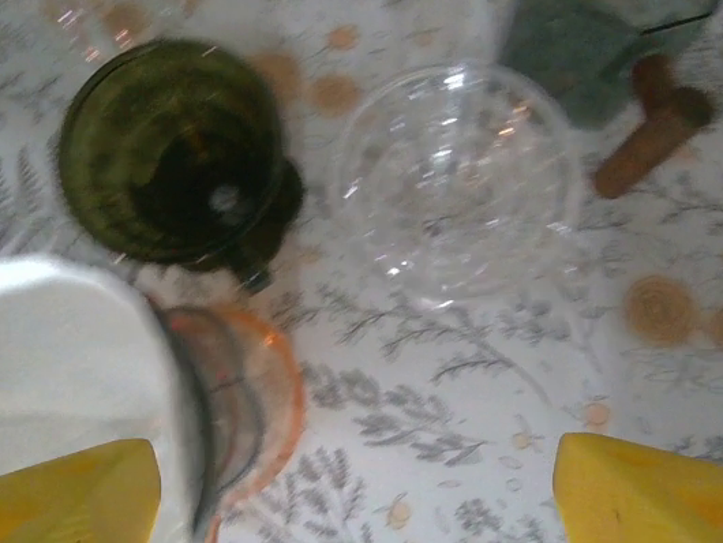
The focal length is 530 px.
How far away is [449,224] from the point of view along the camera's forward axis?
0.303 metres

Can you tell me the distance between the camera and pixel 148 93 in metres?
0.254

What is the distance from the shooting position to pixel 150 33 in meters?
0.332

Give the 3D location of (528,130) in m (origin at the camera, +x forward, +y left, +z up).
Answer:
(0.233, -0.073, 0.062)

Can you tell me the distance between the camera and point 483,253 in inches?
11.81

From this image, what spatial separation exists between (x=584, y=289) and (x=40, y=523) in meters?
0.282

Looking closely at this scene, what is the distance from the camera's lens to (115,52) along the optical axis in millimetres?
331

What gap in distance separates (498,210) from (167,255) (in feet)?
0.575

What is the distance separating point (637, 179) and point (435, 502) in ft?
0.636

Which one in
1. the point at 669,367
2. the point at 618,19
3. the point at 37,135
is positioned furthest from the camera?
the point at 37,135

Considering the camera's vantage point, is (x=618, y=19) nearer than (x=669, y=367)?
Yes

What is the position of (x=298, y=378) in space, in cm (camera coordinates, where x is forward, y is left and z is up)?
(29.5, 3.5, -5.9)

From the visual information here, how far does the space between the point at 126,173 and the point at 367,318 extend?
0.148 m

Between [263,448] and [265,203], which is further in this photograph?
[263,448]

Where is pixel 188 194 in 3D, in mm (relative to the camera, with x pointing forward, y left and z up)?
(307, 101, 45)

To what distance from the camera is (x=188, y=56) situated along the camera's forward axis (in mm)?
243

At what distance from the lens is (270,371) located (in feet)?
0.963

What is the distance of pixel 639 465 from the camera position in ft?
0.256

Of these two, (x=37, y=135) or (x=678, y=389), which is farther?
(x=37, y=135)

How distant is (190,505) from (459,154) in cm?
19.2

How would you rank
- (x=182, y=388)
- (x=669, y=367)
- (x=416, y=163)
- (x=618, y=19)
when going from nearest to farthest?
(x=182, y=388) < (x=618, y=19) < (x=416, y=163) < (x=669, y=367)

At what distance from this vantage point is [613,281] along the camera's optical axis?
11.58 inches

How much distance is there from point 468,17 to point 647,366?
22.6 cm
